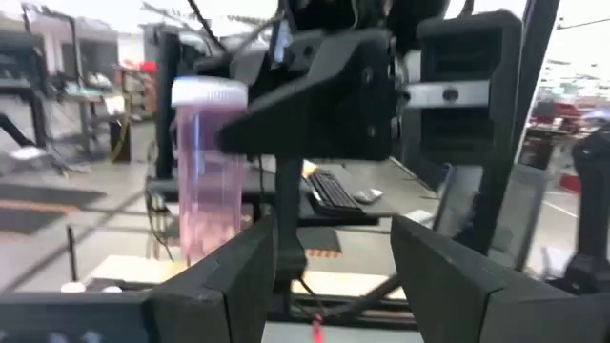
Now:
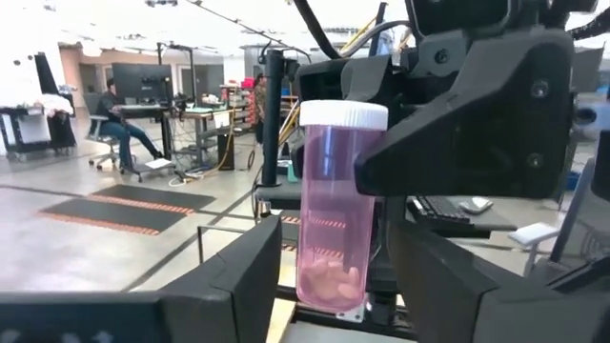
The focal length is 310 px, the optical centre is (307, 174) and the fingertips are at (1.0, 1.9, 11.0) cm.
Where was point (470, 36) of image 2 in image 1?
[326, 36]
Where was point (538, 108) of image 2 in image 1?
[369, 90]
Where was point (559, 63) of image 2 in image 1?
[378, 56]
